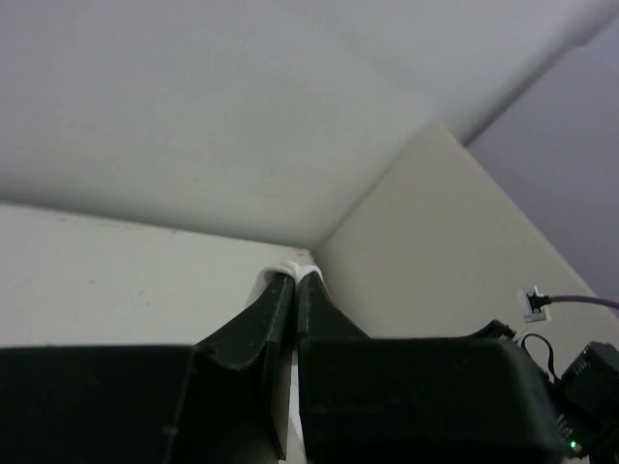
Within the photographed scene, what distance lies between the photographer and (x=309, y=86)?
769mm

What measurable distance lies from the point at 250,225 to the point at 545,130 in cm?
78.9

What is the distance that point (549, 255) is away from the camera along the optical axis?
0.748 m

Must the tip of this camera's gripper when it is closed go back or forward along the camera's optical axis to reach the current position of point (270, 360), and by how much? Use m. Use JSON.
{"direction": "back", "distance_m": 0.085}

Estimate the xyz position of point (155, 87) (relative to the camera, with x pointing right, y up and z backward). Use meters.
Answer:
(-0.277, 0.265, -0.663)

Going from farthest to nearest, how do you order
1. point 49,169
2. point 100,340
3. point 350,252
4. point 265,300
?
point 350,252
point 49,169
point 100,340
point 265,300

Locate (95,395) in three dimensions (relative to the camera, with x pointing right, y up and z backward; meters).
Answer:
(-0.018, -0.013, -0.031)

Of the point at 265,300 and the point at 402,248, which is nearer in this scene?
the point at 265,300

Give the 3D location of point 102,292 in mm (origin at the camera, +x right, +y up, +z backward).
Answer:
(-378, -99, -674)

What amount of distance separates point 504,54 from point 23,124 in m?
1.000

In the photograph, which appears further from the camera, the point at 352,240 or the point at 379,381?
the point at 352,240

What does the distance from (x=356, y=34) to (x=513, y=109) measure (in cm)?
51.1

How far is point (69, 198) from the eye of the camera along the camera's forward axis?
0.783 m

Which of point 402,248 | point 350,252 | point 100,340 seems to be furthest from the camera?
point 350,252

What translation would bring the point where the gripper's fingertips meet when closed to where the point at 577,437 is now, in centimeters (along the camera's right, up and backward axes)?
(26.5, -17.9, -21.5)

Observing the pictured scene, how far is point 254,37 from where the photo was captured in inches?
25.58

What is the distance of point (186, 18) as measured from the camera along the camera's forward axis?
590 mm

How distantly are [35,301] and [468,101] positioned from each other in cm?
102.6

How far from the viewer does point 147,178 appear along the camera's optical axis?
0.814m

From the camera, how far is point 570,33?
35.11 inches

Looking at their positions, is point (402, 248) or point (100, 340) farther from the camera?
point (402, 248)

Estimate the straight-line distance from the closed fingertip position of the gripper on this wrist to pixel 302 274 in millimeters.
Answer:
11

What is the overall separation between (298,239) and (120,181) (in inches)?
22.01

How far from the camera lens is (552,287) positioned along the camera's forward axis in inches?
29.15

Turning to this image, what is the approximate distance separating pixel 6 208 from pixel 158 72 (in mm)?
363

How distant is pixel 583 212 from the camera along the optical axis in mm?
826

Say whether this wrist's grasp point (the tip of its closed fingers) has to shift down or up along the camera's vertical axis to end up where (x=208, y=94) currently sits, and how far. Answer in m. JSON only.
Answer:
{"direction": "up", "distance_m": 0.285}
